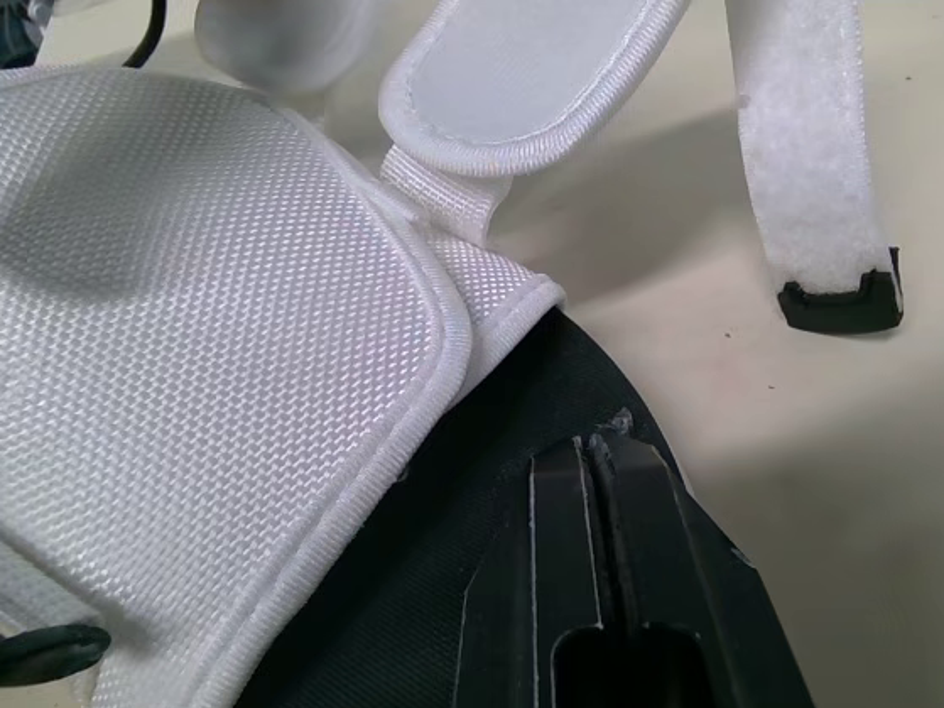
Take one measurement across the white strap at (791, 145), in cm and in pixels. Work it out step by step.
Real size ≈ 2.0 cm
Edges: (744, 151), (866, 136)
Size in pixels = √((866 − 744)² + (151 − 136)²) = 123 px
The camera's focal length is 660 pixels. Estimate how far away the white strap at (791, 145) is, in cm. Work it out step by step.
Depth = focal length × real size / size in pixels = 660 × 2.0 / 123 = 10.7 cm
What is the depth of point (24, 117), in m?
0.10
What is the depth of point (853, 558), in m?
0.10
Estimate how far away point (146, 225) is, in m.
0.10
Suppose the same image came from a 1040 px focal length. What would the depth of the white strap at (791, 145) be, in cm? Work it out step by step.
Depth = focal length × real size / size in pixels = 1040 × 2.0 / 123 = 16.9 cm
